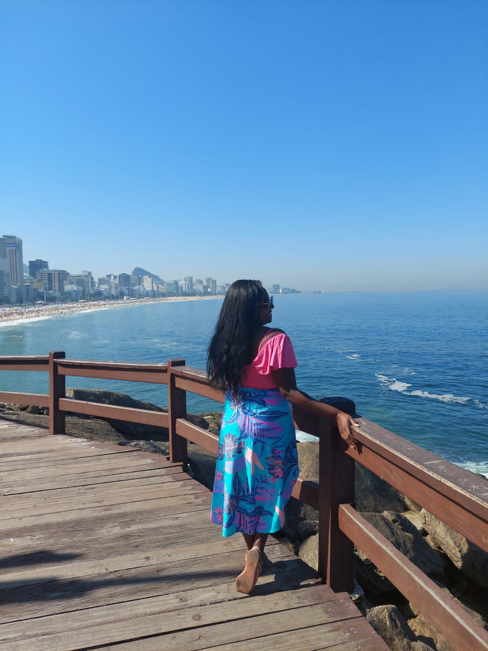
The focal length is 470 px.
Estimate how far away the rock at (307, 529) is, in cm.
511.7
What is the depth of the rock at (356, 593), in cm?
268.9
